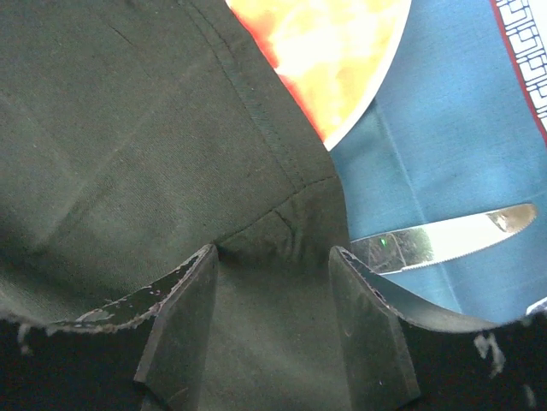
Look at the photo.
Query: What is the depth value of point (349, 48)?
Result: 136 mm.
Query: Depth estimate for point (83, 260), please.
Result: 153 mm.
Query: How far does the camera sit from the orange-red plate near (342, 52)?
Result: 137 mm.
